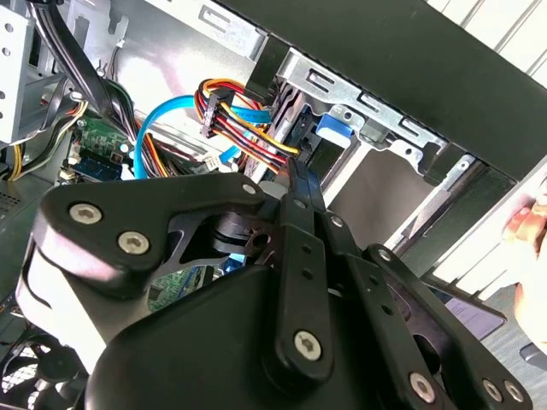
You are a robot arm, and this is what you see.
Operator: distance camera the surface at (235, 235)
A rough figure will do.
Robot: Approx. 11 centimetres.
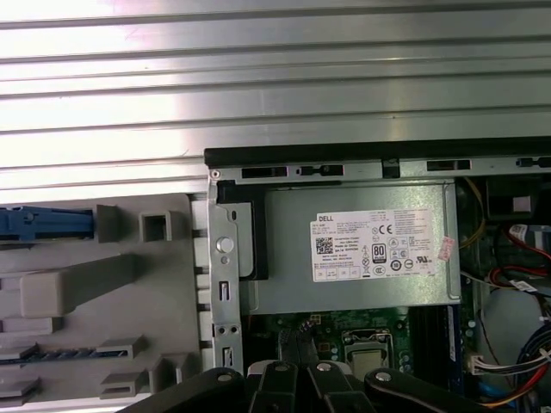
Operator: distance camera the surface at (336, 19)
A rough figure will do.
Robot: Approx. 37 centimetres.
